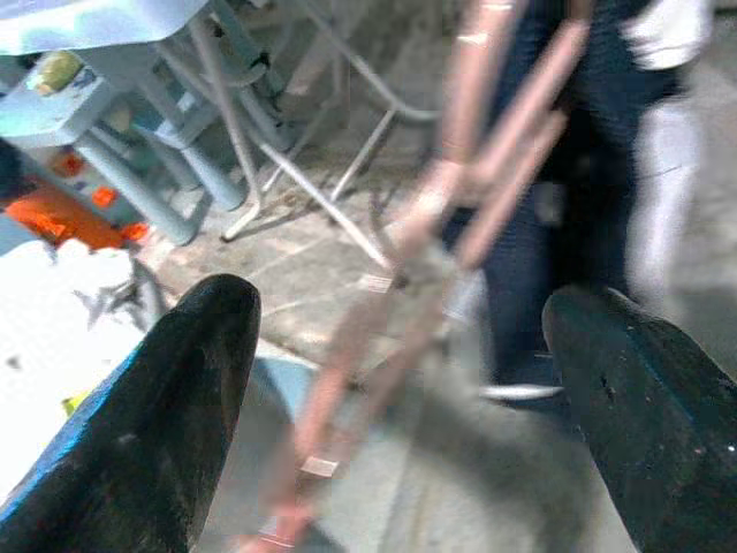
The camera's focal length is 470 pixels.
Roughly how far is point (x=204, y=171) from point (x=45, y=88) in the actual scene? Measure in millimeters. A rough figure will do.
Answer: 446 millimeters
Find the real distance, not the image one, between point (x=716, y=241) and point (x=698, y=273). Measure in millimeters. A rough figure will do.
Answer: 80 millimeters
How far from the camera would you say point (x=716, y=241) is? Measure in millimeters. A rough figure will do.
Answer: 889 millimeters
Say the depth of point (x=504, y=423). Measure in millimeters. A rough figure will do.
Answer: 857 millimeters
What is the Euclidean distance between point (x=504, y=423) and point (x=203, y=334)? Measure in millimeters. A rough figure will do.
Answer: 871 millimeters
